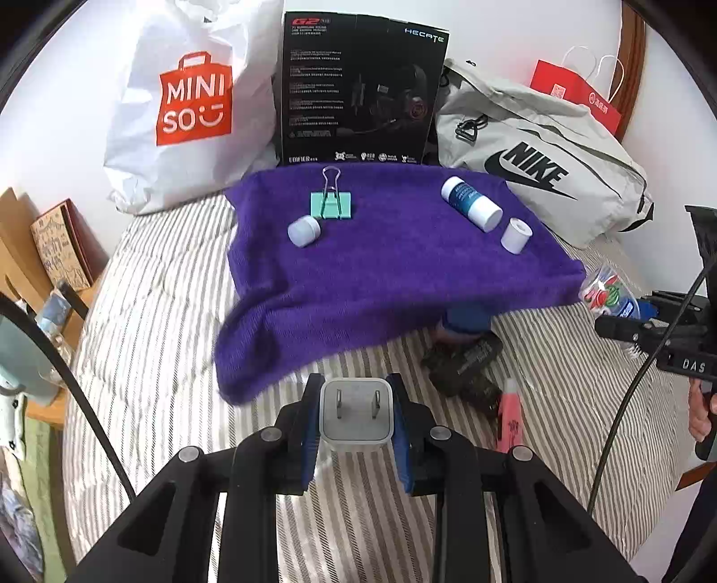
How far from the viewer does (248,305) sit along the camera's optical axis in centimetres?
15.4

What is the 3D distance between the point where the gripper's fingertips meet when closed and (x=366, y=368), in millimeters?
58

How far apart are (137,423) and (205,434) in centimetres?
6.1

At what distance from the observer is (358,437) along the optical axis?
91 mm

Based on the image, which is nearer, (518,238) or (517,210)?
(518,238)

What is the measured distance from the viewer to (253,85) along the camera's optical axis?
20.5 centimetres

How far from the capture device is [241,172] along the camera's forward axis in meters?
0.290

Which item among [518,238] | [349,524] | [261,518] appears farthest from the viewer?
[518,238]

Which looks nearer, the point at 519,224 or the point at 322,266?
the point at 322,266

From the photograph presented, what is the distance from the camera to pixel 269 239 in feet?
0.763

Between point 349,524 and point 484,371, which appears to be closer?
point 349,524

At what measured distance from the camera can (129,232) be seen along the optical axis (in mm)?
257

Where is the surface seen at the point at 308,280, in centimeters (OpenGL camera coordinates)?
(-3.7, 2.4, -21.9)

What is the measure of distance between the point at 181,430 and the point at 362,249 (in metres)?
0.211

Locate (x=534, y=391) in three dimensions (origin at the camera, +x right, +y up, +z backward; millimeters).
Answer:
(147, -65, -182)

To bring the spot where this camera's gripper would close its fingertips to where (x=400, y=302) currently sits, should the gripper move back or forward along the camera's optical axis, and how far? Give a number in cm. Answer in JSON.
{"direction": "forward", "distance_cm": 4.6}

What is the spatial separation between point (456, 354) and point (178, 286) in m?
0.239

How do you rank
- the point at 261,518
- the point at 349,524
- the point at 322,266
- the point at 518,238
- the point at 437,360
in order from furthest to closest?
the point at 518,238 > the point at 322,266 > the point at 437,360 > the point at 349,524 > the point at 261,518

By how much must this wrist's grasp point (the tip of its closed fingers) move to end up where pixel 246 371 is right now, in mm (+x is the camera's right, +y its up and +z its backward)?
(-62, -1, -18)

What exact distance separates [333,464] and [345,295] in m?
0.124

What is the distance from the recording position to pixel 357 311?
0.171 metres

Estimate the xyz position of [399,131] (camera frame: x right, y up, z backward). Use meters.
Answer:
(0.063, 0.253, -0.324)

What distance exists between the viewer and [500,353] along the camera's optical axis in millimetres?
201

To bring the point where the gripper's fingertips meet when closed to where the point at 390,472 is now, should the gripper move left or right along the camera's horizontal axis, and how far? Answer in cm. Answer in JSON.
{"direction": "right", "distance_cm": 2.2}

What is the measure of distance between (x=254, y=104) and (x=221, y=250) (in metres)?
0.174

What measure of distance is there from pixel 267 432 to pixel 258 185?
0.258 metres

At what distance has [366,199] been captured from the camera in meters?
0.301
